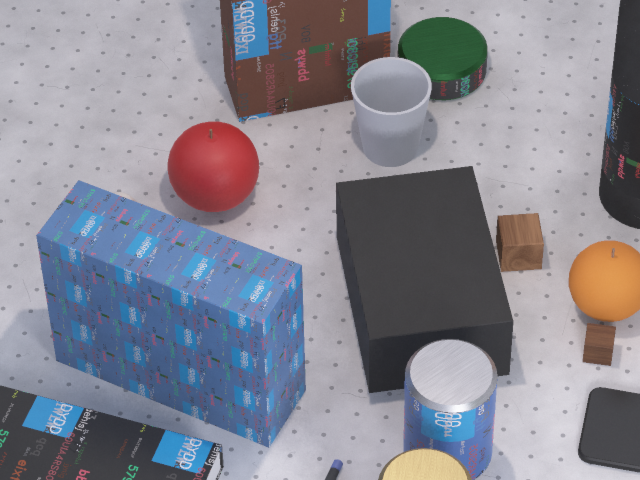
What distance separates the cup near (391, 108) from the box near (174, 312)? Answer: 1.3 feet
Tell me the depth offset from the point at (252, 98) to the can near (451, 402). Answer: -1.1 feet
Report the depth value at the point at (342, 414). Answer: 6.6 feet
